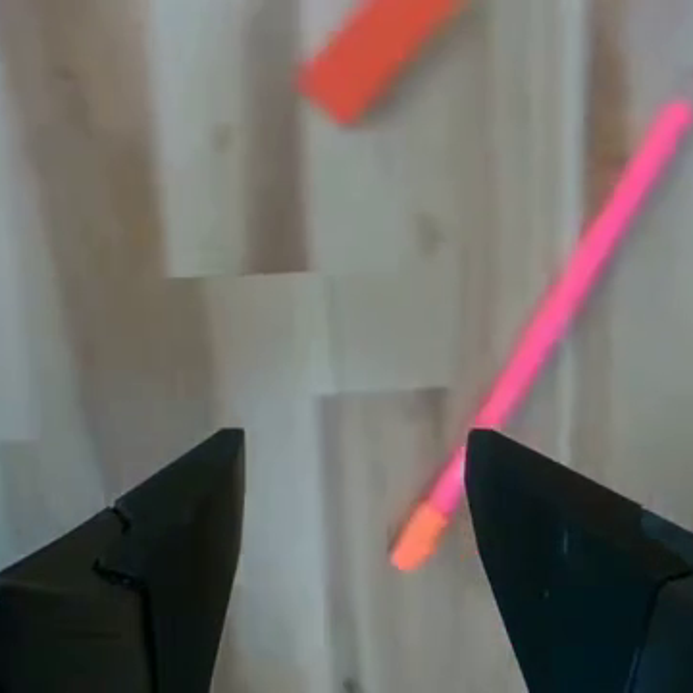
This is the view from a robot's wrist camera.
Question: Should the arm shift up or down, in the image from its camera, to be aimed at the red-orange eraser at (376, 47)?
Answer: up

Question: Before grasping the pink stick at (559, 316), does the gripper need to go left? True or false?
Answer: False.

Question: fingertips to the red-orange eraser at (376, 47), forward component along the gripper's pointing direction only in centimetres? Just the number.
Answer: 10.9

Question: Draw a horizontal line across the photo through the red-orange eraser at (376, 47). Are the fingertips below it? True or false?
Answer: True.

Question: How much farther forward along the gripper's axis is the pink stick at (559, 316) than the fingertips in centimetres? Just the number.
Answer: 10.4

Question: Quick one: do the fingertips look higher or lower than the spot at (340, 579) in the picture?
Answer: Higher.

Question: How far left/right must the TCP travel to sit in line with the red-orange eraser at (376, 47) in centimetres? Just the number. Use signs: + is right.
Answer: 0.9

